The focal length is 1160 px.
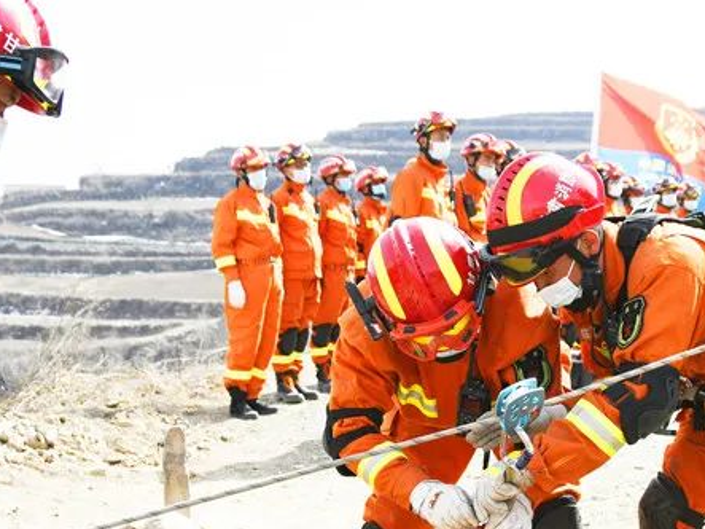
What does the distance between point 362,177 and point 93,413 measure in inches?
171

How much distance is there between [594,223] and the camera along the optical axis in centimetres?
387

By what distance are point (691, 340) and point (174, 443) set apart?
3564mm

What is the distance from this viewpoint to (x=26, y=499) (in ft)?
26.3

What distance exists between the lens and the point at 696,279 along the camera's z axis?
373 cm

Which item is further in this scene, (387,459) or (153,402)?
(153,402)

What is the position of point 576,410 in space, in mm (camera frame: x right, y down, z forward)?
(729, 473, 3713)

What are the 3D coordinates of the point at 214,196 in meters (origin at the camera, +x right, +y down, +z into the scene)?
(-5.25, -2.56, 46.20)

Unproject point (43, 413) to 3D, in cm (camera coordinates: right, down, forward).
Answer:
(-259, 127, 1017)

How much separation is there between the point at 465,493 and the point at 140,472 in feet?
17.9

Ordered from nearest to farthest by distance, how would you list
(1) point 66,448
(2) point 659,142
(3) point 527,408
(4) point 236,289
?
(3) point 527,408
(1) point 66,448
(4) point 236,289
(2) point 659,142

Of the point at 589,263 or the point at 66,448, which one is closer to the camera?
the point at 589,263

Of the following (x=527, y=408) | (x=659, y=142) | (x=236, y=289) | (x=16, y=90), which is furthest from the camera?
(x=659, y=142)

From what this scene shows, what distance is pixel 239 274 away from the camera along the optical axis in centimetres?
1080

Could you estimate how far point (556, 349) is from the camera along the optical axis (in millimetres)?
4605

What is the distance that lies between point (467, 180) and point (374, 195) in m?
1.68

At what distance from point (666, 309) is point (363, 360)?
1.23 metres

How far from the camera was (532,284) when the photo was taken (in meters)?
4.27

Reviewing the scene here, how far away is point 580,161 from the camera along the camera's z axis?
423 centimetres

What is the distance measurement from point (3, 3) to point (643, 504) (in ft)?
9.17

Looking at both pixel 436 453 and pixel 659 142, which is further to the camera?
pixel 659 142

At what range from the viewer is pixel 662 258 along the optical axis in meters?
3.78

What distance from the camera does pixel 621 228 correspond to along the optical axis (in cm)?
399
